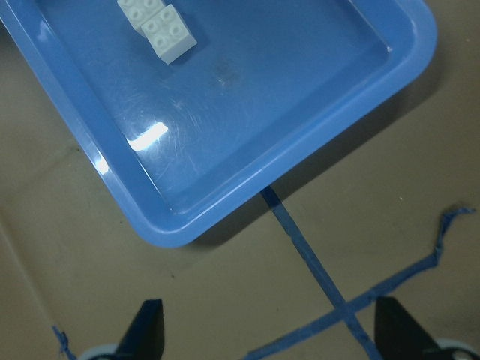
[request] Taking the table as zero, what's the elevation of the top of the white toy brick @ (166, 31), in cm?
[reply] ~2.1 centimetres
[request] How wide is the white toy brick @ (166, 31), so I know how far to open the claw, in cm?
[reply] ~3.2 centimetres
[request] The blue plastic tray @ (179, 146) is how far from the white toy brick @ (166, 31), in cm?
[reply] ~9.4 centimetres
